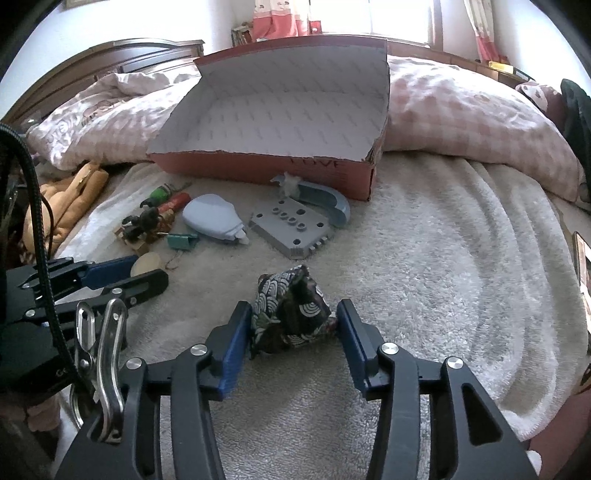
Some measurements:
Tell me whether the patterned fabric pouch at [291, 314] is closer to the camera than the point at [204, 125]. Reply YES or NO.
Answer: YES.
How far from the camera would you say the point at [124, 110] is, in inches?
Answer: About 13.3 inches.
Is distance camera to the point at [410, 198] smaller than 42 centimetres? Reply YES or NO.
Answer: YES.
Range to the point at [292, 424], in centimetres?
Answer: About 8.5 centimetres.
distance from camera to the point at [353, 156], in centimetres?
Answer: About 21.0 centimetres.
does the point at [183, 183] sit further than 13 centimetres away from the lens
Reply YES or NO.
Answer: YES.
